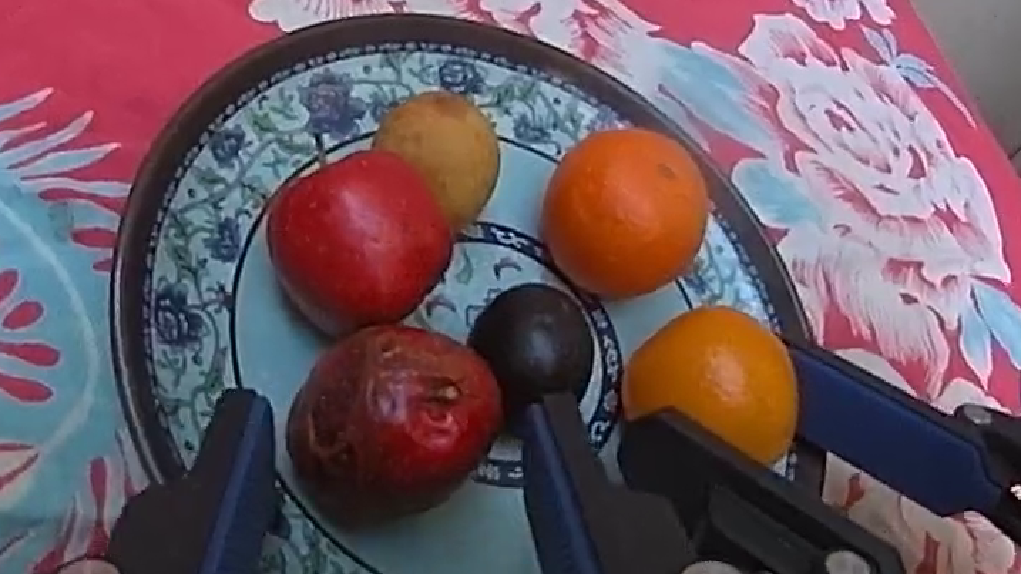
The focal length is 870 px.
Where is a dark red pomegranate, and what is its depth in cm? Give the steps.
Location: (395, 425)
Opposite edges: (363, 327), (422, 512)
Apparent size = √((422 - 363)² + (512 - 327)²) = 194 px
Actual size ≈ 2.9 cm
Depth = focal length · actual size / apparent size = 870 · 2.9 / 194 = 13.0 cm
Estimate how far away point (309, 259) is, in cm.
13.8
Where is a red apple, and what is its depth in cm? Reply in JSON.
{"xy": [362, 239], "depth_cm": 13.7}
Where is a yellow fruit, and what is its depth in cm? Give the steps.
Location: (440, 154)
Opposite edges: (403, 101), (490, 197)
Apparent size = √((490 - 403)² + (197 - 101)²) = 130 px
Actual size ≈ 2.5 cm
Depth = focal length · actual size / apparent size = 870 · 2.5 / 130 = 16.7 cm
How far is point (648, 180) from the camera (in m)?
0.165
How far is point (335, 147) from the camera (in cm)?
17.9
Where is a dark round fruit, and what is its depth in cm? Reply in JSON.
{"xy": [533, 339], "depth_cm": 14.6}
